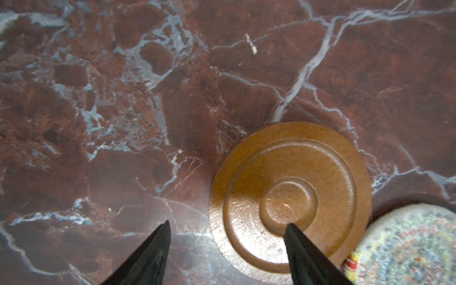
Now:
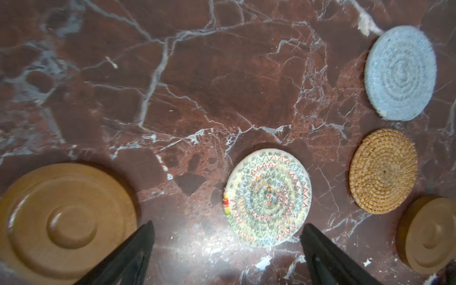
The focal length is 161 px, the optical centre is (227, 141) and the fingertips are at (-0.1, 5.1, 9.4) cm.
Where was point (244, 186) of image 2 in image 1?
[385, 251]
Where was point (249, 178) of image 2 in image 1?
[395, 242]
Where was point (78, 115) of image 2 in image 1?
[192, 112]
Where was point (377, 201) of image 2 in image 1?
out of view
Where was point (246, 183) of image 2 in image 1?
[389, 247]
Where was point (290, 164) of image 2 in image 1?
out of view
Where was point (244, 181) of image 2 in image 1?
[387, 244]
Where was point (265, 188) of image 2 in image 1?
[411, 260]
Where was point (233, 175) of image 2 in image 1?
[374, 233]
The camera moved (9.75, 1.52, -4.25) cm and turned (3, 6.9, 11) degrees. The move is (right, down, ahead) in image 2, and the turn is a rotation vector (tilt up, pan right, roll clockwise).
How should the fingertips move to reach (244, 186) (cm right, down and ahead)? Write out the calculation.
Same point in image 1: (385, 251)
Lens distortion: small
Corrected for the turn = (385, 251) rotated by (-3, -6.9, -11) degrees = (371, 222)
Parallax in x = 371 - 244 = 127 px
Pixels from centre = 371 - 227 = 144 px
Depth = (focal length * move right - pixels from centre * move ahead) / parallax = (161 * 9.75 - 144 * (-4.25)) / 127 = (1569.75 - (-612)) / 127 = 2181.75 / 127 = 17.2 cm
Right of the camera ≈ 1.9 cm
Down from the camera ≈ 4.5 cm
Offset = (right, down, depth) - fingertips = (1.9, 4.5, 17.2) - (-0.1, 5.1, 9.4) = (2.0, -0.6, 7.8) cm
Is that point where the fingertips would close? no
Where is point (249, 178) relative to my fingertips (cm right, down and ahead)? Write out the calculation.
Same point in image 1: (395, 242)
Lens distortion: small
Corrected for the turn = (395, 242) rotated by (-3, -6.9, -11) degrees = (377, 212)
Parallax in x = 377 - 249 = 128 px
Pixels from centre = 377 - 227 = 150 px
Depth = (focal length * move right - pixels from centre * move ahead) / parallax = (161 * 9.75 - 150 * (-4.25)) / 128 = (1569.75 - (-637.5)) / 128 = 2207.25 / 128 = 17.2 cm
Right of the camera ≈ 2.4 cm
Down from the camera ≈ 3.7 cm
Offset = (right, down, depth) - fingertips = (2.4, 3.7, 17.2) - (-0.1, 5.1, 9.4) = (2.5, -1.4, 7.8) cm
Is that point where the fingertips would close? no
